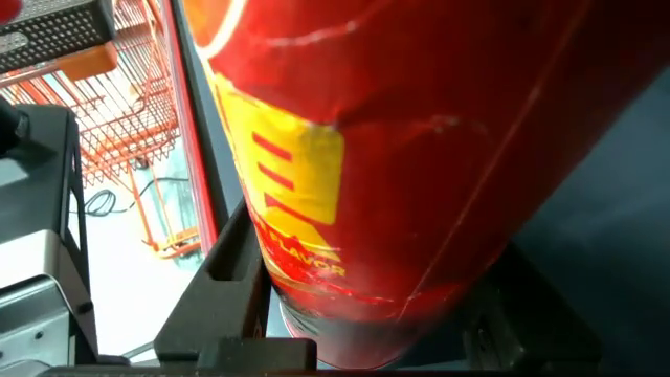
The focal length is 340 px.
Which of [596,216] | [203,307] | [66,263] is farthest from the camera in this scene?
[66,263]

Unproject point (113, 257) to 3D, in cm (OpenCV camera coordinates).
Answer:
(-74.7, 23.2, 114.7)

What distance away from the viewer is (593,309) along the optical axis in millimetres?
161

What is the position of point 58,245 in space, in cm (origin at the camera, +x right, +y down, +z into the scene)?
(-25.5, 5.3, 31.2)

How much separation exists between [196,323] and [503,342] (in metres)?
0.07

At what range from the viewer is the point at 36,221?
32.3 centimetres

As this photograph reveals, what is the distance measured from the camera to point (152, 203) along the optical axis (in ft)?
4.06

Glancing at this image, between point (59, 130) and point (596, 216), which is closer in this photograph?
point (596, 216)

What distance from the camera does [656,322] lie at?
0.510 ft

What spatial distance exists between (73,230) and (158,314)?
812mm

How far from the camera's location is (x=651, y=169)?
19.8cm

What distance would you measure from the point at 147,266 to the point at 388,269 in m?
1.24

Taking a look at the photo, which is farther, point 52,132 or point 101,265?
point 101,265

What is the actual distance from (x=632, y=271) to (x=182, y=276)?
1130mm

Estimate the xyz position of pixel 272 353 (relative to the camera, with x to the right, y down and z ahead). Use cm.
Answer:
(-1.1, 3.1, 6.3)

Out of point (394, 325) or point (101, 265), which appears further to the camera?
point (101, 265)

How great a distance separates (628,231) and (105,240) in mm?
1402

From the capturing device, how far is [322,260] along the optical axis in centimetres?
6.4

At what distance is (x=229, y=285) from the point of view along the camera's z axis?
0.258 feet

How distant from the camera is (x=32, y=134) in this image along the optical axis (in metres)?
0.38

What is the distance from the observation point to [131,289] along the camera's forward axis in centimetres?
107.7

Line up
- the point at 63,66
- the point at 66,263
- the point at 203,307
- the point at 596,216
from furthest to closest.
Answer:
1. the point at 63,66
2. the point at 66,263
3. the point at 596,216
4. the point at 203,307

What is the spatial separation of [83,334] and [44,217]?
12.1 cm
